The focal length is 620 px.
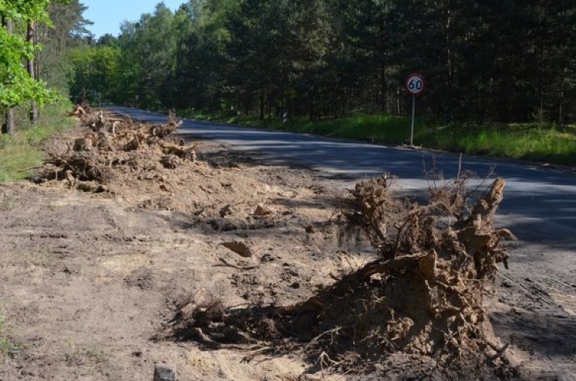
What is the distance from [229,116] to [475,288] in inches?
2131

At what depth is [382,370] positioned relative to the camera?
160 inches

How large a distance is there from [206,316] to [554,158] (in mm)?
15320

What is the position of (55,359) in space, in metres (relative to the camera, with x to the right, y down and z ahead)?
(-1.58, 1.14, 4.19)

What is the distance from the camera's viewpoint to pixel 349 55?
36.9 m

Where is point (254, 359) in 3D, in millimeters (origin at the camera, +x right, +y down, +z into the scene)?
(-236, 1167, 4312)

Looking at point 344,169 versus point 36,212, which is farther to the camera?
point 344,169

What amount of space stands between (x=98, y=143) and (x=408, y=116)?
20.7 m

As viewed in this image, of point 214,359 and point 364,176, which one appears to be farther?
point 364,176

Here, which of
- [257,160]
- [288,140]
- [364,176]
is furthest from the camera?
[288,140]

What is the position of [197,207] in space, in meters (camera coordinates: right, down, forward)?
(-1.43, 0.26, 9.77)

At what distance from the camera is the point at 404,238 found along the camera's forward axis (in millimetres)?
4719

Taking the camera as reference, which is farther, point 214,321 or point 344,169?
point 344,169

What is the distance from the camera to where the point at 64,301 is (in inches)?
214

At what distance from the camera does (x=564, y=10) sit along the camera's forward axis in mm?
24800

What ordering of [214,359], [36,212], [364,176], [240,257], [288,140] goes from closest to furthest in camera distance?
[214,359] → [240,257] → [36,212] → [364,176] → [288,140]

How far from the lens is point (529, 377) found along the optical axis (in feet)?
13.2

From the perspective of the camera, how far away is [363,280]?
15.4ft

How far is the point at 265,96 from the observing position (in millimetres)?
49353

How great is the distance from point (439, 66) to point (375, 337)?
2781 centimetres

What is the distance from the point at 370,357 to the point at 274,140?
19.8 meters

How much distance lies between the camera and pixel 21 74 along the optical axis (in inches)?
460

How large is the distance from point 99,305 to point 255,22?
43926mm
